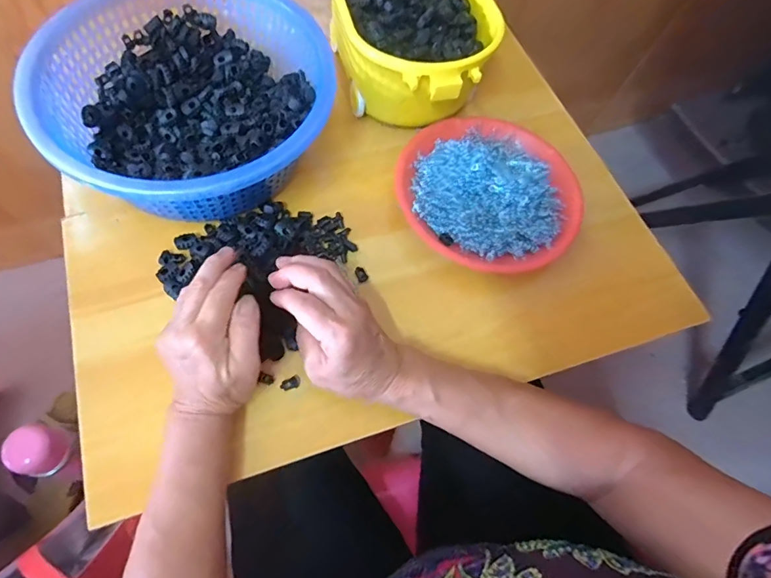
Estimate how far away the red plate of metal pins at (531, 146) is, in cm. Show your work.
Opposite edges: (395, 195), (582, 195)
Actual size: about 20.2 cm
Apparent size = 582 - 395 = 187 px
Focal length: about 450 px
Distance from the camera = focal length * actual size / apparent size = 450 * 20.2 / 187 = 48.6 cm
